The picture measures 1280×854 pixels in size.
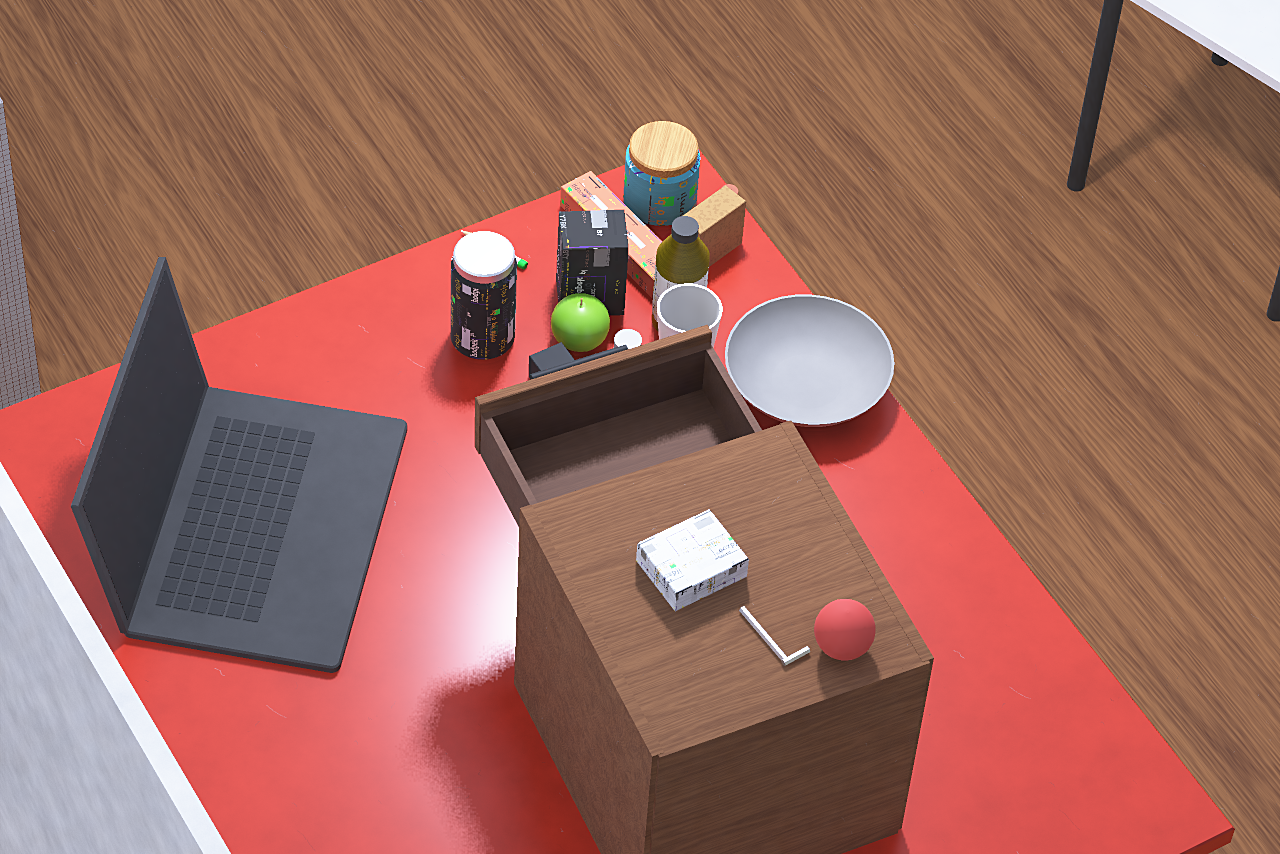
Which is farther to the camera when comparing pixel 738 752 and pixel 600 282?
pixel 600 282

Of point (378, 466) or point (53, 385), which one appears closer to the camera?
point (378, 466)

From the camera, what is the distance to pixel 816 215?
5.503m

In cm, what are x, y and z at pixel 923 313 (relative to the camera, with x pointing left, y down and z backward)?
(-42.4, -17.0, -538.8)

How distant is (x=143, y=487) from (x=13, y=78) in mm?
1939

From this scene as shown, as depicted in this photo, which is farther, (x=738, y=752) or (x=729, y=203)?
(x=729, y=203)

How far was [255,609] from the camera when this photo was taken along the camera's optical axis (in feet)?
12.532

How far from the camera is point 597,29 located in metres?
5.733

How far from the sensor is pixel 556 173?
5533mm

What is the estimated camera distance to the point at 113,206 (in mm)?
5448

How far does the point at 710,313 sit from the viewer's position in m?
4.015

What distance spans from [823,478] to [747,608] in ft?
0.594

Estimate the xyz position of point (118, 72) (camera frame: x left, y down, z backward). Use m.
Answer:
(0.814, -0.554, -5.625)

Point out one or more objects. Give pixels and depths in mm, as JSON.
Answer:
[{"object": "ball", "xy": [844, 629], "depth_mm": 3415}]

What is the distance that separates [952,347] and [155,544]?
1.796m

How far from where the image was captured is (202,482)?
3.925 metres

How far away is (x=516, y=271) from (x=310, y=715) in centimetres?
56.8

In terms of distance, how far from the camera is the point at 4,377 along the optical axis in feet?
16.785
